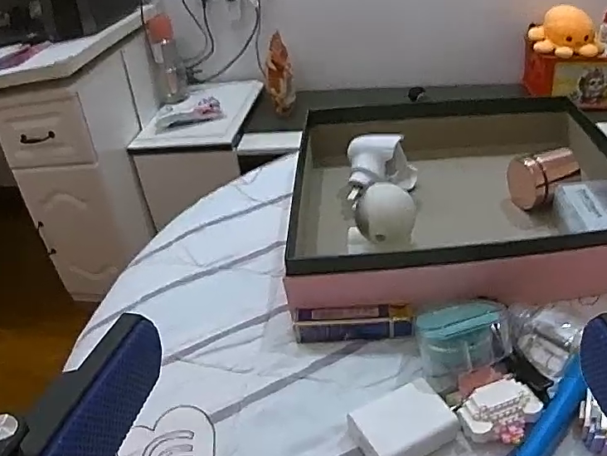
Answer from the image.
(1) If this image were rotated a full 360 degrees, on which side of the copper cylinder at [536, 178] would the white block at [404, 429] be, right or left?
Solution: left
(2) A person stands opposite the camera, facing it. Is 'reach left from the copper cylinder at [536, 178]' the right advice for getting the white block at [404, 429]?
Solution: no
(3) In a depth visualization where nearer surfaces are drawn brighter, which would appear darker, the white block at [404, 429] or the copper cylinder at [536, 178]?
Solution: the copper cylinder
